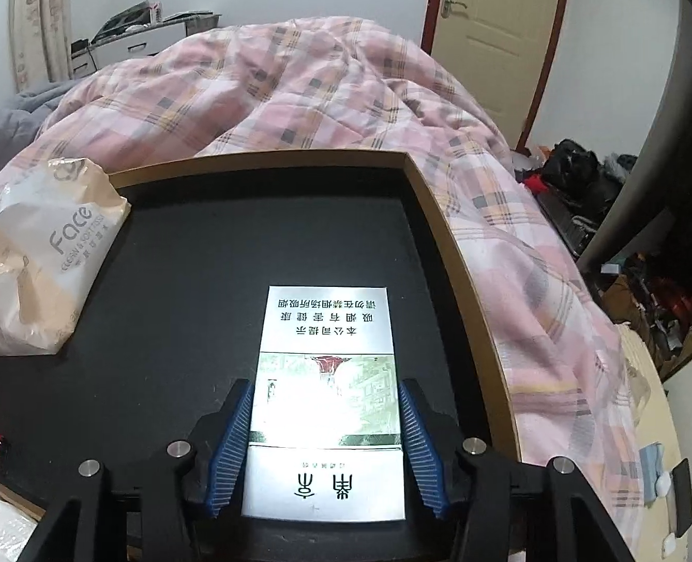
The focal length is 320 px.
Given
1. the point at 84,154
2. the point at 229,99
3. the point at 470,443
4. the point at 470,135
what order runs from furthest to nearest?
1. the point at 470,135
2. the point at 229,99
3. the point at 84,154
4. the point at 470,443

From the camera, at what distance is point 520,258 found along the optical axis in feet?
0.516

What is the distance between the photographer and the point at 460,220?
0.180 metres

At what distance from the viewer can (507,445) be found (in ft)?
0.268

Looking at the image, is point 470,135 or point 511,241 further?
point 470,135

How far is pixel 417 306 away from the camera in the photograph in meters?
0.155

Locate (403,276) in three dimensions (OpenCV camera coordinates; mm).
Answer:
(31, -2, 169)

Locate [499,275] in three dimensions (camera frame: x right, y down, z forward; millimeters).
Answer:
(77, -4, 146)

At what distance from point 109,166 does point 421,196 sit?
0.276 metres

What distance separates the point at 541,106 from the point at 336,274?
2.444 metres

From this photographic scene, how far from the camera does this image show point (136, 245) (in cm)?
17.8

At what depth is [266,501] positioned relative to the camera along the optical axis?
8.2 centimetres

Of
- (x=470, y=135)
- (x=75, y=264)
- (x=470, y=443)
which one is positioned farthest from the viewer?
(x=470, y=135)

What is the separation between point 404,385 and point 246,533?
0.261ft

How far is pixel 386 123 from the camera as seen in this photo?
1.170 feet

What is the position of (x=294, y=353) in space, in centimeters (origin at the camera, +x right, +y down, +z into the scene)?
(-1.9, 2.7, 11.8)

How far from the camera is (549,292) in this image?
0.153 m

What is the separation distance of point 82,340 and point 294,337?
12.4 cm

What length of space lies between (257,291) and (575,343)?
176mm

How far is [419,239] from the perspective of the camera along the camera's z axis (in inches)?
7.33

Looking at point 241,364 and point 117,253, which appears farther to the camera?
point 117,253

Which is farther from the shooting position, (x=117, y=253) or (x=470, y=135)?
(x=470, y=135)

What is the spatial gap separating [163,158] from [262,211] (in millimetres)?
161
